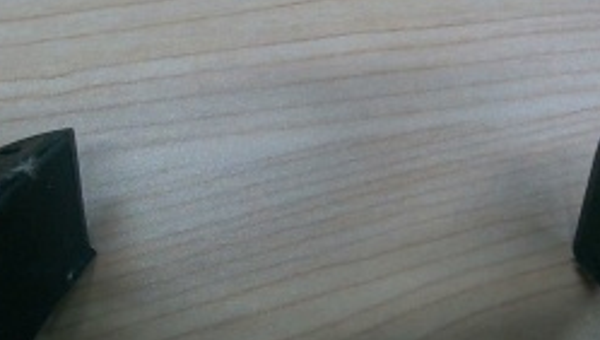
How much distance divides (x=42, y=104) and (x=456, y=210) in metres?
0.088

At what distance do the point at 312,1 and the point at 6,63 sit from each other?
2.76 inches

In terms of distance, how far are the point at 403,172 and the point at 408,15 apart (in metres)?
0.038

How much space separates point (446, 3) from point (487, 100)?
0.026m

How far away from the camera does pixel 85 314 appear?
9.4 centimetres

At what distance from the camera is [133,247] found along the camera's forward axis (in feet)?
0.324

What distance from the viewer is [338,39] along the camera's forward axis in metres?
0.116

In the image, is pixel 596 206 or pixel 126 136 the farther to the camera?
pixel 126 136

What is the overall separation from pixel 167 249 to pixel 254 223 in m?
0.017

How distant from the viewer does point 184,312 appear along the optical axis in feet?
0.312

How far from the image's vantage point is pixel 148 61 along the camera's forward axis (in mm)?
113

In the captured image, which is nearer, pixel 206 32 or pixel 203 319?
pixel 203 319

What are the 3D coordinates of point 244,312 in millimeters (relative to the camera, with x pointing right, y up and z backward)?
(-10, -25, -95)

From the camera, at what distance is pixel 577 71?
0.377ft

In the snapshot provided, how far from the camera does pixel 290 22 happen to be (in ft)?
0.385

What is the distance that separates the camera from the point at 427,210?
0.103 metres

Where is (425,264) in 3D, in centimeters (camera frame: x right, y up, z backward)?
(2.3, -1.7, -9.9)

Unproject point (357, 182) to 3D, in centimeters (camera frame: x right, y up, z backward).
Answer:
(1.1, -0.2, -10.5)

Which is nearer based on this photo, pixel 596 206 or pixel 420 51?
pixel 596 206

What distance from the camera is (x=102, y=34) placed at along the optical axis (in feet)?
0.377
